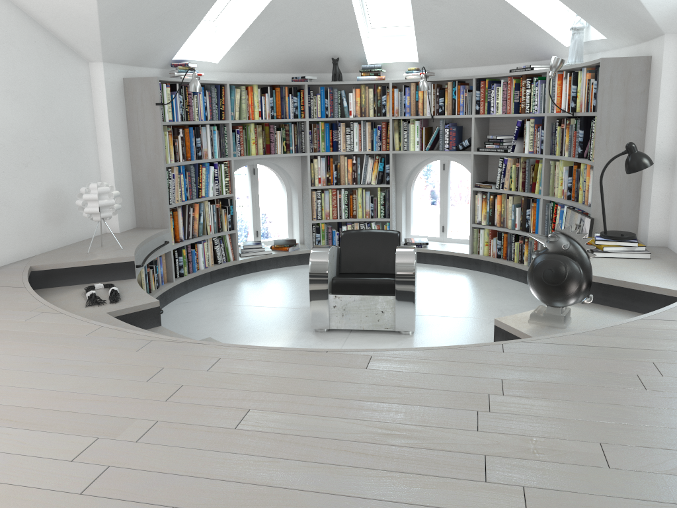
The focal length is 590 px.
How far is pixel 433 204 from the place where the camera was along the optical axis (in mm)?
29433

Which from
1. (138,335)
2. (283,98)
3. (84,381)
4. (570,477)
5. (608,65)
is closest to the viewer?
(570,477)

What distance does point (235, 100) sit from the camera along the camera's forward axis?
20.1 ft

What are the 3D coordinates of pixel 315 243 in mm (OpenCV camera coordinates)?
(-273, 85, 6818)

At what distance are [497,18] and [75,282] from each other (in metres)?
4.30

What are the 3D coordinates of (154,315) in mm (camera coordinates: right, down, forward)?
(-1198, 512, 3814)

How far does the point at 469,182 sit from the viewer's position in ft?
96.9

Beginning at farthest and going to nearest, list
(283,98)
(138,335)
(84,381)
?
(283,98) > (138,335) > (84,381)

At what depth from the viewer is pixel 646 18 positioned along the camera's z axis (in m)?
3.91

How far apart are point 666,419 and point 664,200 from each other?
2.78 meters

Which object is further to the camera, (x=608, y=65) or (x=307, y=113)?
(x=307, y=113)

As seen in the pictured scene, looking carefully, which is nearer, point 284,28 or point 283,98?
point 284,28

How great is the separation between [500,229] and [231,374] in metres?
4.34

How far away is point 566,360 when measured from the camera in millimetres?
2338

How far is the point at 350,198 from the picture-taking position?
22.3ft

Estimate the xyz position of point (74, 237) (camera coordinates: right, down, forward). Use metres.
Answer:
(-2.19, 0.01, 4.86)

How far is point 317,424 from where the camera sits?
6.21 ft

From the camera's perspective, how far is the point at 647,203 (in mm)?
4300

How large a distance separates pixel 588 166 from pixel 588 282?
206 centimetres

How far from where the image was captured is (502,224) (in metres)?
6.04

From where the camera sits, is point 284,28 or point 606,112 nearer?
point 606,112

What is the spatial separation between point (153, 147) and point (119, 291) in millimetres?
1738

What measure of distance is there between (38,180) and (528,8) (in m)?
4.33
